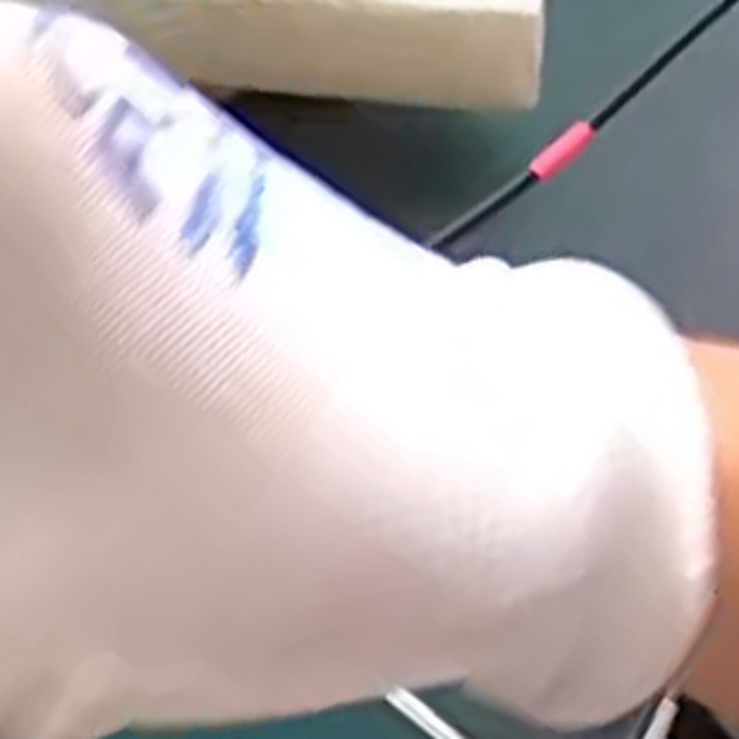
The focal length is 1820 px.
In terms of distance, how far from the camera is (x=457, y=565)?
18.9 cm

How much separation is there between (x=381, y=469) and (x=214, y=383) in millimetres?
19

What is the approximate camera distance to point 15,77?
6.69 inches

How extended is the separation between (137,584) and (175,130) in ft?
0.148

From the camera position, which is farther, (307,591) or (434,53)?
(434,53)

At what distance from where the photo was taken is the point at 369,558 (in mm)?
185

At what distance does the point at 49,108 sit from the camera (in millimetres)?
171

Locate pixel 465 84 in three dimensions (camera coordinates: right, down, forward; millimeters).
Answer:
(21, -63, 402)

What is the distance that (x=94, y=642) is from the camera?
17.7cm

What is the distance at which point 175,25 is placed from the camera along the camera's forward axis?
0.401 m

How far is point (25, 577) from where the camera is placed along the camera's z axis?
0.175 m

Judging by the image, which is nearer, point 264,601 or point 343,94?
point 264,601

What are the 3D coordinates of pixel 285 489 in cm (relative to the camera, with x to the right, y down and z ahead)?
(-0.8, 1.2, 18.1)

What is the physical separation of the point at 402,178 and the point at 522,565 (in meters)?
0.240

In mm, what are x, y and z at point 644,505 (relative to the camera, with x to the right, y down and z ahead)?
(29, 14, 194)

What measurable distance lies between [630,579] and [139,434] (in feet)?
0.186

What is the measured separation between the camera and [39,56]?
0.172m

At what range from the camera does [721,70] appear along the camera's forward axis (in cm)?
45.3

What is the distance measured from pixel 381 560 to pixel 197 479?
21mm

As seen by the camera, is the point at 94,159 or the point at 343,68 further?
the point at 343,68

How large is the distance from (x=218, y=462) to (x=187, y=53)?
0.240m
